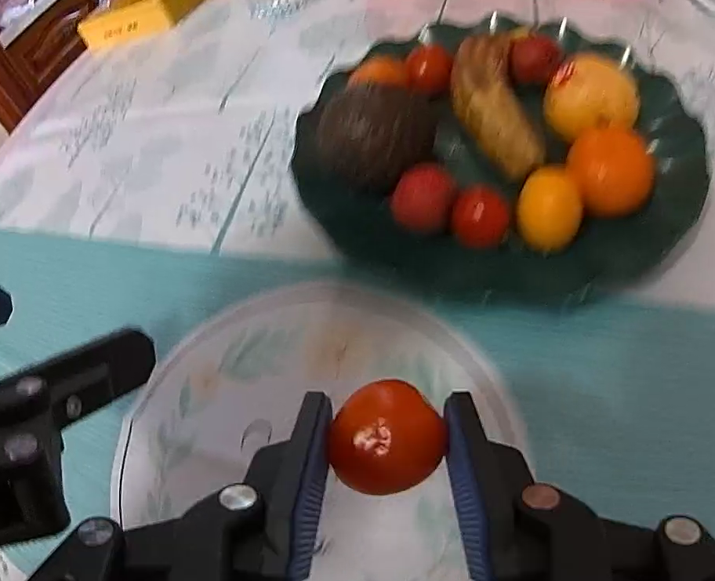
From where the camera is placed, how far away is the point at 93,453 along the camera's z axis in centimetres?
22.7

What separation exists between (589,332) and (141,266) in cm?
26.4

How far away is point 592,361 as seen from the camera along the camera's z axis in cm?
19.1

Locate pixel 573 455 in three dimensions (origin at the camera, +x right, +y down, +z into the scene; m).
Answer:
(0.088, 0.069, 0.174)

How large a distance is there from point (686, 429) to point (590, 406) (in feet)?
0.153

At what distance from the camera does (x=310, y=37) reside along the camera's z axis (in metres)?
0.395

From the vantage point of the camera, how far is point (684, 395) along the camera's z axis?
0.171m

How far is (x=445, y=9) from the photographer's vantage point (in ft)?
1.229

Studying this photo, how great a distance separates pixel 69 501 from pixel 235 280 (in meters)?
0.163

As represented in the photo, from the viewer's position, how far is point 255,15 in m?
0.451

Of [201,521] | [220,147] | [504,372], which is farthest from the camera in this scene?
[220,147]

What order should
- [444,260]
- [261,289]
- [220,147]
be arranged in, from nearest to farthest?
[444,260] < [261,289] < [220,147]

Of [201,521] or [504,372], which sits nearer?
[201,521]

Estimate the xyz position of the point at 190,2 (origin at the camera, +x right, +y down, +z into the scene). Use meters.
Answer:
(-0.227, -0.376, 0.522)

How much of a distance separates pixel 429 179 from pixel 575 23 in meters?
0.250

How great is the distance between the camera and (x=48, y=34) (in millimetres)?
1095

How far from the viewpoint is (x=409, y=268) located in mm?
216

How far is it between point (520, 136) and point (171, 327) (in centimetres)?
21.4

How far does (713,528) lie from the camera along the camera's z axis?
0.454ft

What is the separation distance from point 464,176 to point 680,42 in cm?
25.2

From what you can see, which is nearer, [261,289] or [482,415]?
[482,415]

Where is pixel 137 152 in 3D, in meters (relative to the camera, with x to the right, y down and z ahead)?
(-0.187, -0.115, 0.363)

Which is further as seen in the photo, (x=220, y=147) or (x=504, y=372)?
(x=220, y=147)
